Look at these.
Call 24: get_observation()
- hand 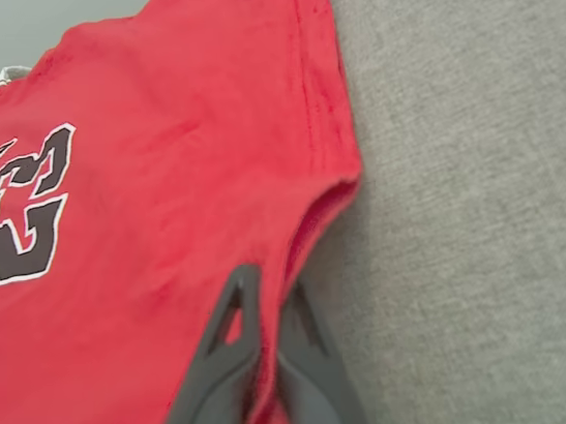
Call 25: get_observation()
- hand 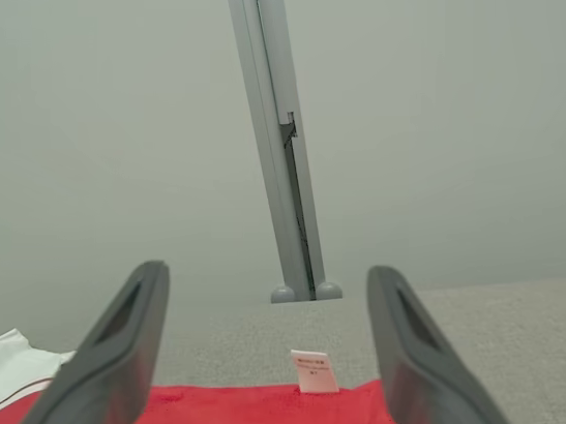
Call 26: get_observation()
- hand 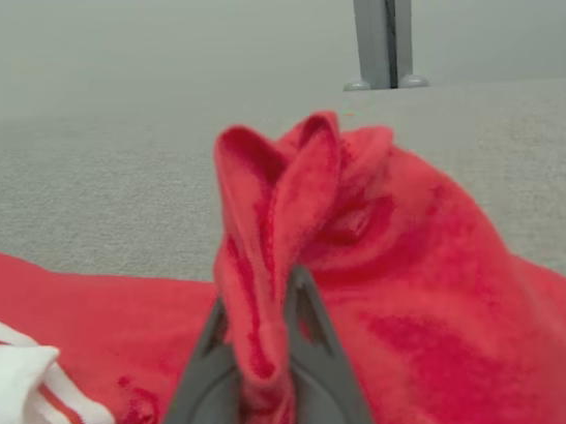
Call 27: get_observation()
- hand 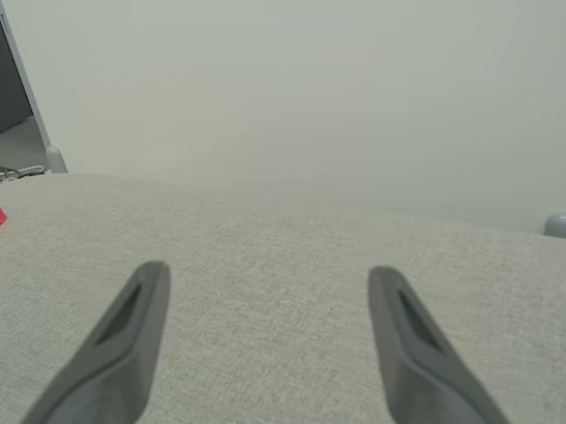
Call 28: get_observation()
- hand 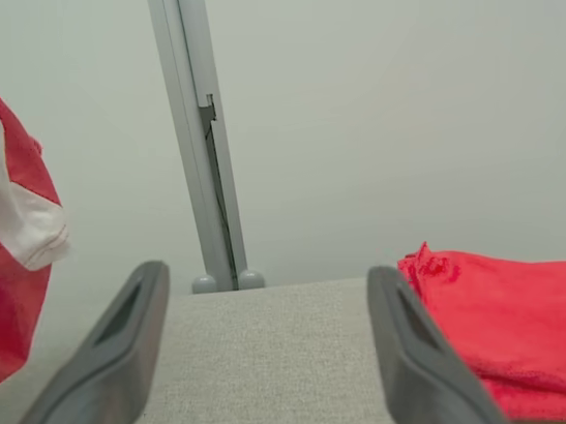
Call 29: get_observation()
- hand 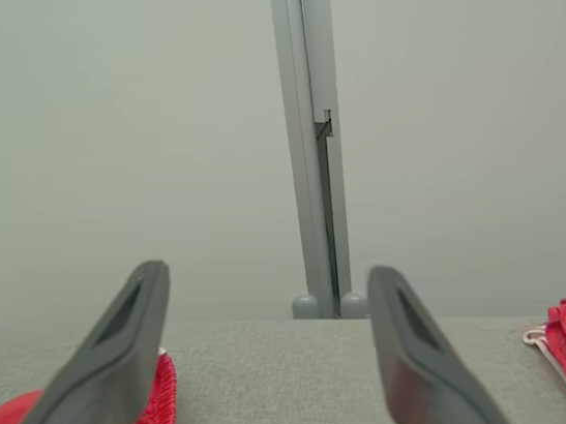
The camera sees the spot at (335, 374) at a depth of 34.3 cm.
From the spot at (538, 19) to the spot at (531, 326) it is 35.2 cm.
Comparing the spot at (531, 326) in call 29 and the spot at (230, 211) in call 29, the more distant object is the spot at (230, 211) in call 29.
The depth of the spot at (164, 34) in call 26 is 68.3 cm.
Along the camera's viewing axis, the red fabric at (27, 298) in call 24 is 19.6 cm out.
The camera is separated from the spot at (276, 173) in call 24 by 16.1 cm.
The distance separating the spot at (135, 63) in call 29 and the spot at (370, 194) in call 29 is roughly 34.8 cm.
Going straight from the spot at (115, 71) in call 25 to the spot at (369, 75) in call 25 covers 34.2 cm.
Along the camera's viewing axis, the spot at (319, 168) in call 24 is 15.3 cm out.
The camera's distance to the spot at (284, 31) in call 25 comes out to 65.3 cm.
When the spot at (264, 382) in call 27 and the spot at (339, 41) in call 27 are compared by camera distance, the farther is the spot at (339, 41) in call 27.
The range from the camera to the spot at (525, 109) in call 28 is 64.7 cm.
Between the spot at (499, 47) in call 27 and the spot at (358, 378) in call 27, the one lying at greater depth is the spot at (499, 47) in call 27.
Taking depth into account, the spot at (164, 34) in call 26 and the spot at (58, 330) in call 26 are 56.8 cm apart.
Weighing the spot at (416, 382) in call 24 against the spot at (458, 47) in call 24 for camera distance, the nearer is the spot at (416, 382) in call 24.
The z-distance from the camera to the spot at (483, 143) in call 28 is 66.4 cm.
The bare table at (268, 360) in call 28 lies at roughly 33.0 cm from the camera.
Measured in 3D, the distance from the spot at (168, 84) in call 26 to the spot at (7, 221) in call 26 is 47.2 cm.
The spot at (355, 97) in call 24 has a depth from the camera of 17.5 cm.
